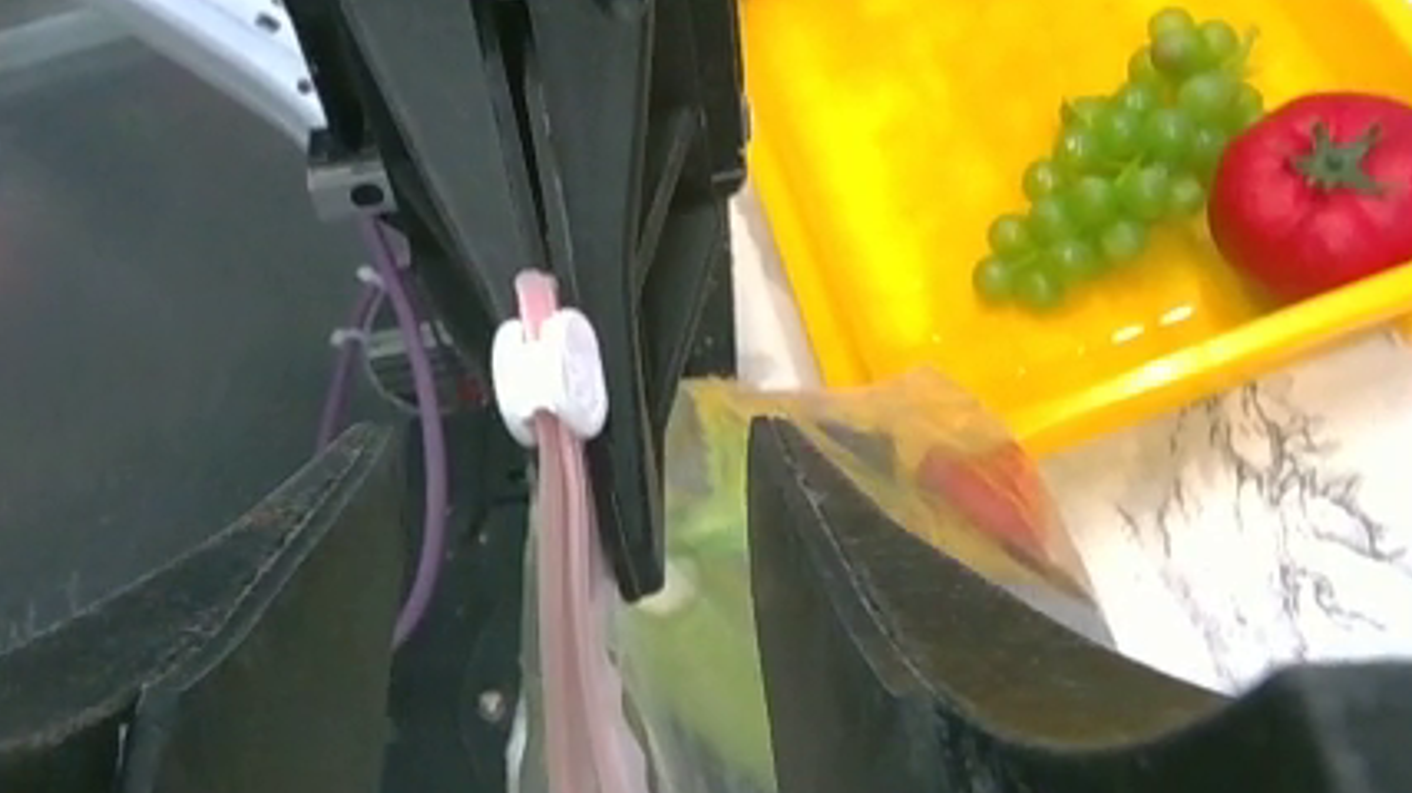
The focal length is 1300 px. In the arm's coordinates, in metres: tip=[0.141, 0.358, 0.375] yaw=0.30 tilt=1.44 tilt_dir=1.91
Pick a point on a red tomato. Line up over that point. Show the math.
Red tomato: pixel (1347, 186)
Going straight down, the gripper lands at: (639, 524)
Gap right in the image ≈ 0.171 m
Gap up in the image ≈ 0.192 m
Image right, in the arm's axes = (cos(yaw), sin(yaw)) = (cos(0.30), sin(0.30)) = (0.955, 0.296)
Image up, in the arm's axes = (-sin(yaw), cos(yaw)) = (-0.296, 0.955)
Move = gap right × image right + gap up × image up = 0.171 × (0.955, 0.296) + 0.192 × (-0.296, 0.955) = (0.106, 0.234) m
Target = tip + move = (0.141, 0.358) + (0.106, 0.234) = (0.247, 0.592) m
Length of the move = √(0.106² + 0.234²) = 0.257 m
Lined up already (within 0.02 m)? 0.257 ≥ 0.02, so no
